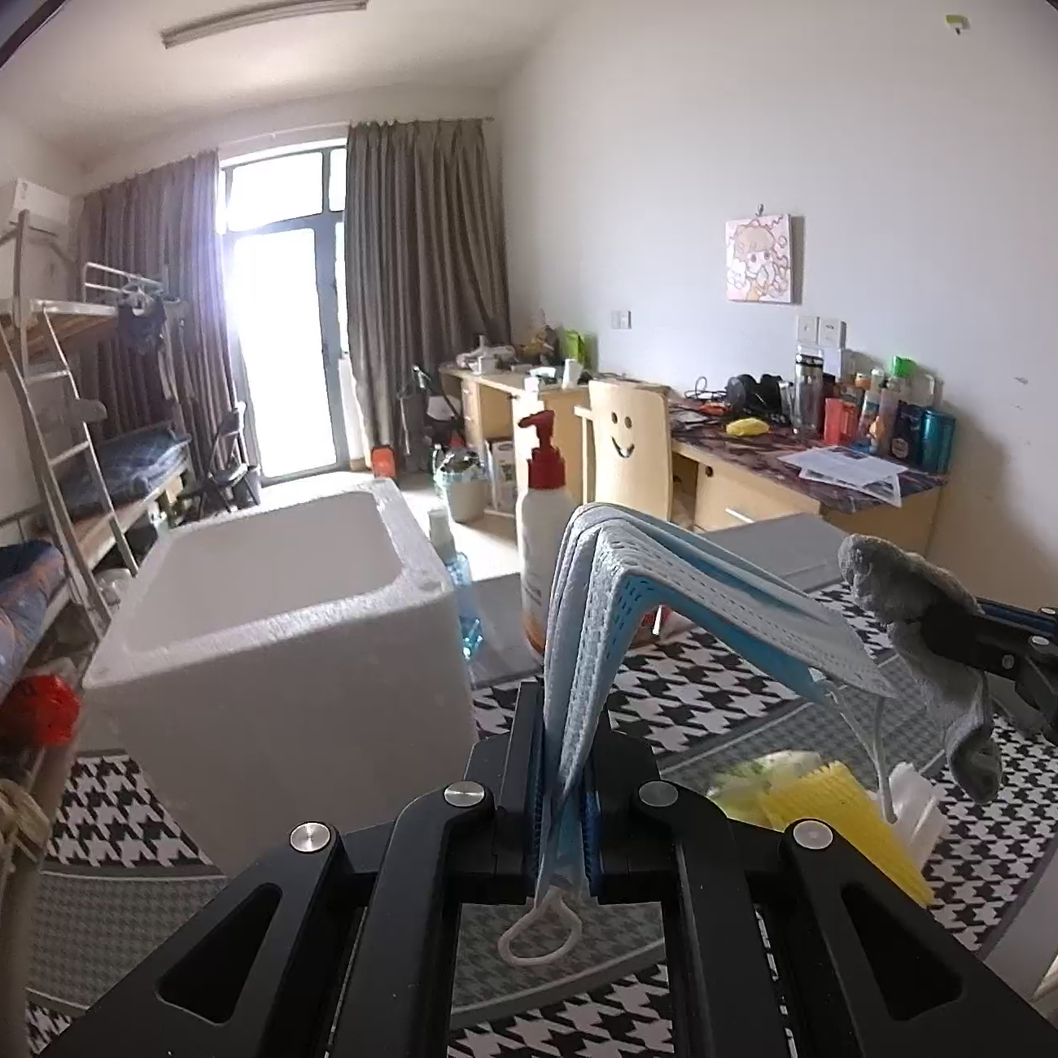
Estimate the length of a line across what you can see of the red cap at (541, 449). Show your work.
Real span ~ 5.3 cm
Opposite edges: (535, 412), (548, 489)
Span in pixels = sqrt((548 - 535)**2 + (489 - 412)**2) = 78 px
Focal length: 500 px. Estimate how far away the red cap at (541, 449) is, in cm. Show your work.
Depth = focal length * real span / span in pixels = 500 * 5.3 / 78 = 34.0 cm
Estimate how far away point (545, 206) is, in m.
2.467
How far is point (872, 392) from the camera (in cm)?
102.9
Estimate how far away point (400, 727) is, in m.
0.205
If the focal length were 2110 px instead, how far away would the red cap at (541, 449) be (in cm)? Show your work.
Depth = focal length * real span / span in pixels = 2110 * 5.3 / 78 = 143.4 cm
